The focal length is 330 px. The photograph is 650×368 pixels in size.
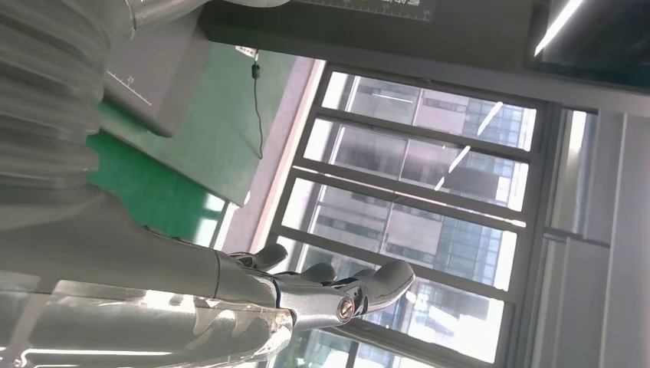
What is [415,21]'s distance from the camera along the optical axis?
383 mm

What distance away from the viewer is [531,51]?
35.1 cm

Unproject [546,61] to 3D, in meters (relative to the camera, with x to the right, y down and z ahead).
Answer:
(0.235, -0.134, 0.346)

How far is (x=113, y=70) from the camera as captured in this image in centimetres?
33.6

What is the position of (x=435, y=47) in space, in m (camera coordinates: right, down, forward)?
(0.128, -0.161, 0.377)

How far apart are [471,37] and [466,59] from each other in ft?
0.085

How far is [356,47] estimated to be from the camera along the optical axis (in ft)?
1.303

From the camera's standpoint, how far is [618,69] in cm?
32.9

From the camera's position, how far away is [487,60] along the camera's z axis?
362 millimetres

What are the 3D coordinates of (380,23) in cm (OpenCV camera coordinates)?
(6.7, -19.6, 39.1)

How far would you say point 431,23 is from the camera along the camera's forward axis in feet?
1.242

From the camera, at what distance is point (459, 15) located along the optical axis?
37.4cm

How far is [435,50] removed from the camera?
37.8 centimetres
